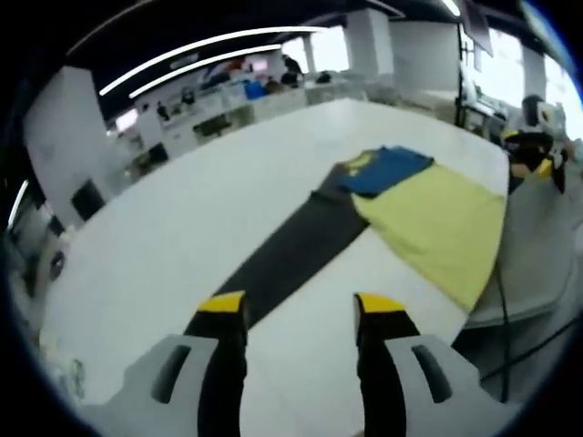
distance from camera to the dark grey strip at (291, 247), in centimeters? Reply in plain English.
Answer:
Roughly 32.2 cm from the viewpoint.
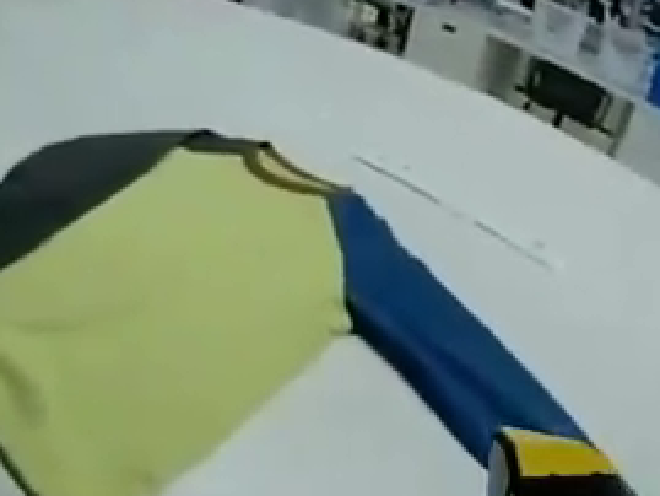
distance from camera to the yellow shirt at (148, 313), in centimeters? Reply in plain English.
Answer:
Roughly 36.0 cm from the viewpoint.
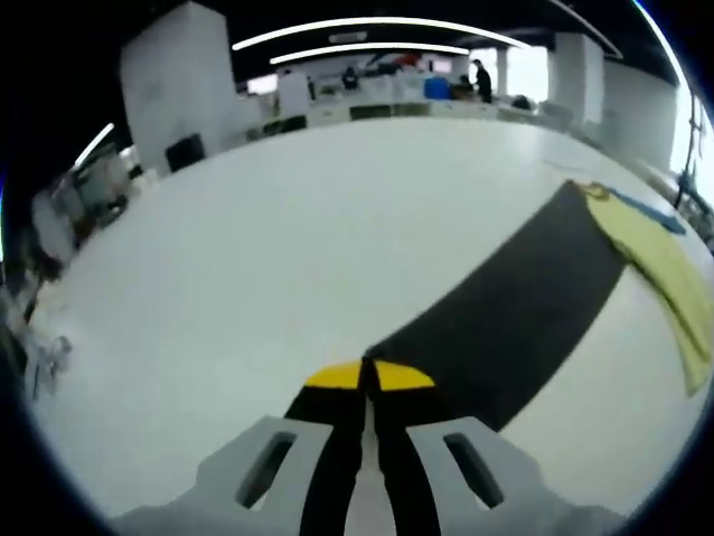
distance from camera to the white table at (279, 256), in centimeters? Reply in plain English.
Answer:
Roughly 21.6 cm from the viewpoint.
